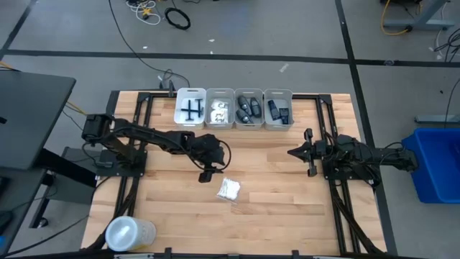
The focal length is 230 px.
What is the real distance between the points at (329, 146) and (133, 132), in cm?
69.2
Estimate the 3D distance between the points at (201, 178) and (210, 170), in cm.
4.3
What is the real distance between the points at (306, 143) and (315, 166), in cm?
9.1
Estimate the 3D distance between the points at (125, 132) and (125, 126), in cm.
1.8
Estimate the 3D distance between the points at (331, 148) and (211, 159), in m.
0.449
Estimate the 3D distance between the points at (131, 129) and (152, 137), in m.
0.069
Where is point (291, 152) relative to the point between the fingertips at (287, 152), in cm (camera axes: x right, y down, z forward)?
1.1, 0.2, -0.9
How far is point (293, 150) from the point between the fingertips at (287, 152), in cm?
2.3
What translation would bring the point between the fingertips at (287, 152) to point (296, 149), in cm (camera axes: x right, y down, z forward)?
3.1, -1.2, -0.8
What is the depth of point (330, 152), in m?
0.851
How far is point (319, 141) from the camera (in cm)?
81.4
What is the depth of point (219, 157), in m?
0.824
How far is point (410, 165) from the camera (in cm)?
86.7
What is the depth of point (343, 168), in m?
0.911
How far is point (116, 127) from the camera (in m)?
0.672
